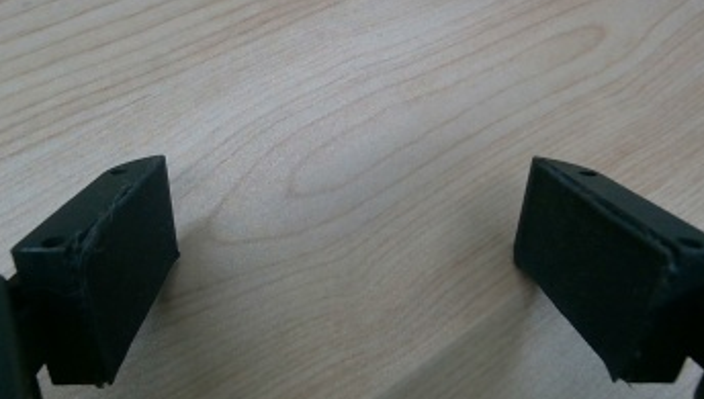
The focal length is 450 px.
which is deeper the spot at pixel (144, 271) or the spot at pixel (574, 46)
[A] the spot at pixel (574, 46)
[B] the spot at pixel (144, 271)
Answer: A
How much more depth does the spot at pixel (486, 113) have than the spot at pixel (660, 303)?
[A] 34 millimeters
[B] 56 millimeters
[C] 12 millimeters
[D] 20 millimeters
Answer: B
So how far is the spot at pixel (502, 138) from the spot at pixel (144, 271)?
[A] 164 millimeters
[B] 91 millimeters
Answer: B
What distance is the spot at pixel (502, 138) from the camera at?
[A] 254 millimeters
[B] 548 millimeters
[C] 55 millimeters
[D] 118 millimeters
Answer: D
